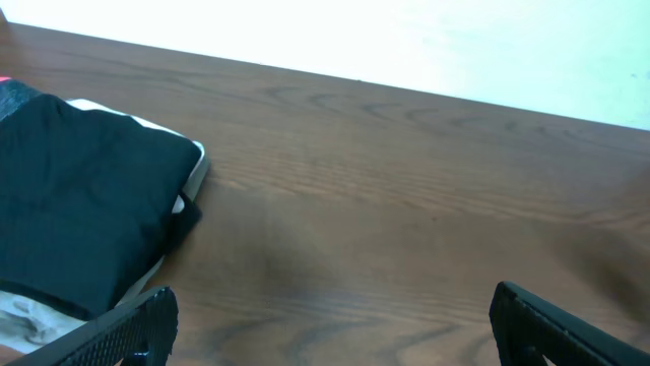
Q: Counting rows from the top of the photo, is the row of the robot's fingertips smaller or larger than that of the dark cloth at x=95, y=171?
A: The row number is larger for the robot's fingertips.
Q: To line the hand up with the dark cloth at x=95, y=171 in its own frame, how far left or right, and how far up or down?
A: In the gripper's frame, pointing the fingers straight at the dark cloth at x=95, y=171 calls for a shift of 21.8 cm to the left and 5.3 cm down.
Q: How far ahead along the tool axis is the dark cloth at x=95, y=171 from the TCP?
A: Along where the gripper points, the separation between its tips and the dark cloth at x=95, y=171 is 21.0 cm.
